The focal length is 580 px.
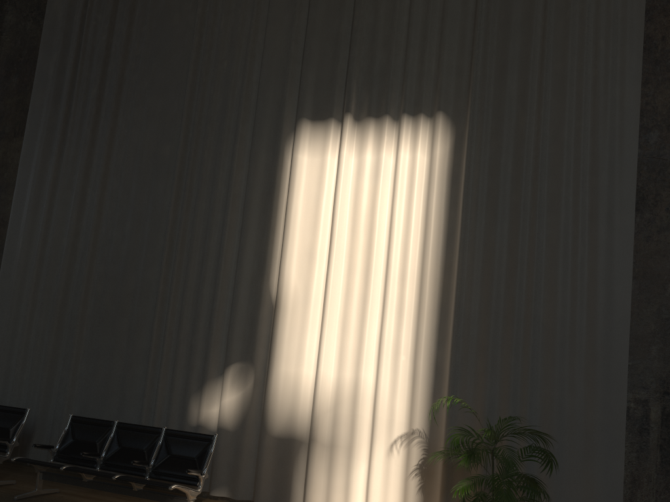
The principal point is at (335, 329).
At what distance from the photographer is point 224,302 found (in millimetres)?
6715

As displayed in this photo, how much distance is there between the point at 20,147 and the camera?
8.23 meters

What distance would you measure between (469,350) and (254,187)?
3.11 meters

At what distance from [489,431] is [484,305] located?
5.54 feet

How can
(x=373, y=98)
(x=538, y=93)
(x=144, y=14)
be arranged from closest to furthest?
(x=538, y=93), (x=373, y=98), (x=144, y=14)

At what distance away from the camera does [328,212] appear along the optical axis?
6.45 metres

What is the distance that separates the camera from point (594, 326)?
5398 millimetres

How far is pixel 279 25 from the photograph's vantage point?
273 inches

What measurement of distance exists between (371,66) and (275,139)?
53.4 inches

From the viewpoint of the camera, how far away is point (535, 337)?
5.55 metres

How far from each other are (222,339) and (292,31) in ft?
12.3

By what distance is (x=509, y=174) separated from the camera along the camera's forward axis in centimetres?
586

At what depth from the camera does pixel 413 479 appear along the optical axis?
225 inches

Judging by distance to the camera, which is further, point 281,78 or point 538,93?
point 281,78

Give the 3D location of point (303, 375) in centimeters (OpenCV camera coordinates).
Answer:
(-34, 51, 624)

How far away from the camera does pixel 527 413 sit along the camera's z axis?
5482 mm

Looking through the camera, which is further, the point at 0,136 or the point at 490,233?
the point at 0,136

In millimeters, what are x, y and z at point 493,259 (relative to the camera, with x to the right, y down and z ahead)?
(1587, -696, 5753)

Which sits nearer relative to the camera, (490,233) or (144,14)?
(490,233)

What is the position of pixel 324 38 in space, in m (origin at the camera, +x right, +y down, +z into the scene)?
(-0.13, -3.40, 6.73)

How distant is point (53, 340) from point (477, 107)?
5.81m

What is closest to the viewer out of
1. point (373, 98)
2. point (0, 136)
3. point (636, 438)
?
point (636, 438)

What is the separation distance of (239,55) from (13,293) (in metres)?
4.28
